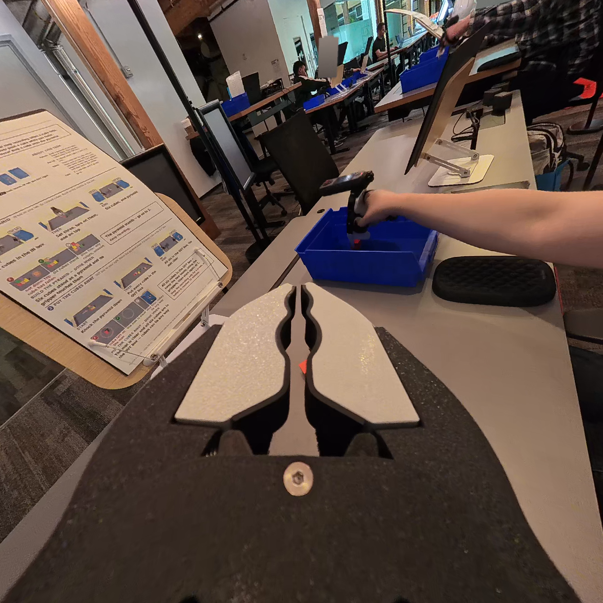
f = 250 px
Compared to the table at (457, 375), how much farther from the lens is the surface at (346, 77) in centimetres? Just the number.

421.0

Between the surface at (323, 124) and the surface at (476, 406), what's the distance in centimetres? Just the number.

466.9

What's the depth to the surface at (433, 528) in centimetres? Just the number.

4.3

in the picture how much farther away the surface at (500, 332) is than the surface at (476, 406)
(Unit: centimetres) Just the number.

6.5

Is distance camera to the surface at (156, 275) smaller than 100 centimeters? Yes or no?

yes

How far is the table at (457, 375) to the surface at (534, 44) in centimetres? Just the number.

186.7

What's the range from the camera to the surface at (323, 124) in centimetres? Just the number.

398.5

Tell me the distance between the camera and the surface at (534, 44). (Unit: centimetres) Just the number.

125.0

